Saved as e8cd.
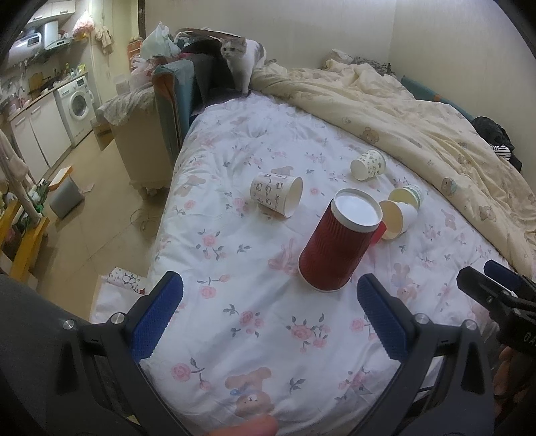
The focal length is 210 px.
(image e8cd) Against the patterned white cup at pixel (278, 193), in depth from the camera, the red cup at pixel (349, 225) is closer.
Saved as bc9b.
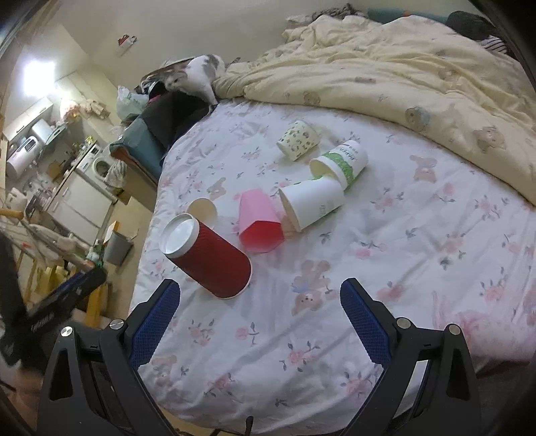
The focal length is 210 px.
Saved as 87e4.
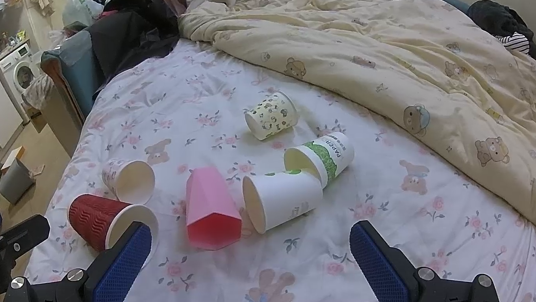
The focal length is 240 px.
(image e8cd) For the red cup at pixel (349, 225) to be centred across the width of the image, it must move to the left.
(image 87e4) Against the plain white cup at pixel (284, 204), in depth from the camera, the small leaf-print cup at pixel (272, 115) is farther.
